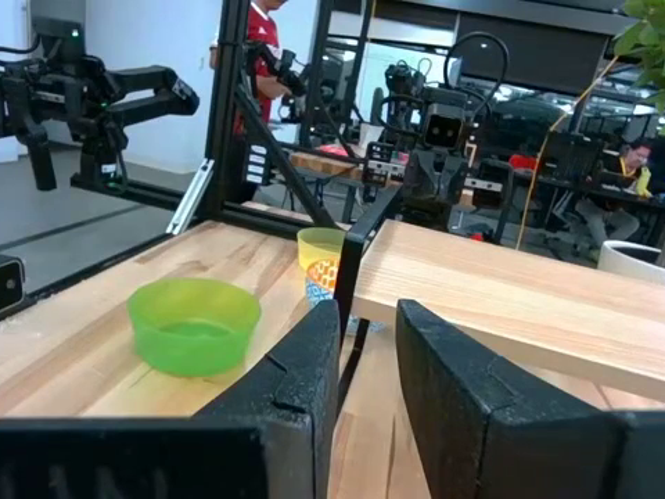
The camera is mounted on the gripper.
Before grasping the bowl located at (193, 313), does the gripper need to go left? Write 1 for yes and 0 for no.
1
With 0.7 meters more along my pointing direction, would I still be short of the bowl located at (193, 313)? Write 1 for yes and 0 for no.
0
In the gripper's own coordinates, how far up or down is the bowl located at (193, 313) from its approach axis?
0.169 meters down
